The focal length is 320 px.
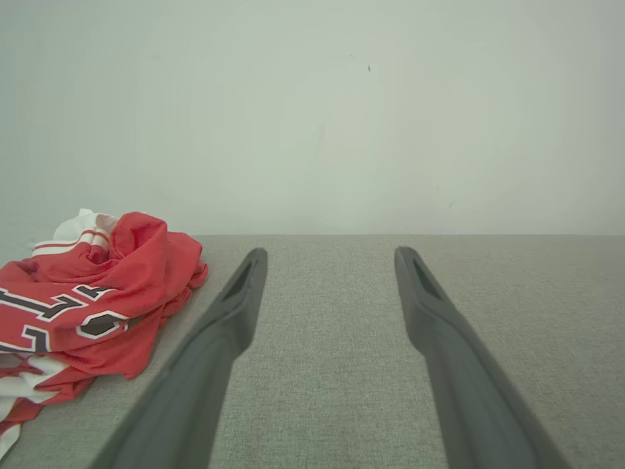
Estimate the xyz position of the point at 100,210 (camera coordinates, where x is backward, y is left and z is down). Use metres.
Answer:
(-0.663, 0.442, -0.051)

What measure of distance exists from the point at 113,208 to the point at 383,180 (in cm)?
55.9

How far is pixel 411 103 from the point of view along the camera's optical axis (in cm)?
57.6

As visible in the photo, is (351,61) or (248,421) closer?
(248,421)

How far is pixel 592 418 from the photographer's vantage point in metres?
0.20

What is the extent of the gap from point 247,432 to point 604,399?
0.27 meters

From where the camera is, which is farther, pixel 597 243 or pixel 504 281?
pixel 597 243

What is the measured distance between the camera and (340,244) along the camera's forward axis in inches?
17.82

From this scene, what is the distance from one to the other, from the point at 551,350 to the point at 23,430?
42.5 cm

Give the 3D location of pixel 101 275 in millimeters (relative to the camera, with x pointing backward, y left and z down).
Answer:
(-259, 174, 34)

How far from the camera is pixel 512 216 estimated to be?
0.65 m

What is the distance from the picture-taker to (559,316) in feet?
0.95

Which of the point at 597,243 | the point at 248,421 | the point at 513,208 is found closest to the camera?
the point at 248,421

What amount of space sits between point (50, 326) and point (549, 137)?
2.595 ft

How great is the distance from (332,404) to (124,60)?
647mm

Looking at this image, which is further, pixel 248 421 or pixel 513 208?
pixel 513 208

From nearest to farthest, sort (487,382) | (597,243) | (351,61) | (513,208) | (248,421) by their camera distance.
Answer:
(487,382), (248,421), (597,243), (351,61), (513,208)

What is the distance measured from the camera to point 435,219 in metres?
0.66

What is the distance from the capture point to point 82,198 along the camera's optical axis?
2.154 feet

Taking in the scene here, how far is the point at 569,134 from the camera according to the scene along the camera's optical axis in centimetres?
58.3

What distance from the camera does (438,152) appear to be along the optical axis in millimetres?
607

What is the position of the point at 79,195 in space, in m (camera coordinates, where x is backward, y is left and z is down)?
(-0.654, 0.480, -0.081)

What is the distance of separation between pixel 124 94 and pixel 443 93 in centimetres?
58.2
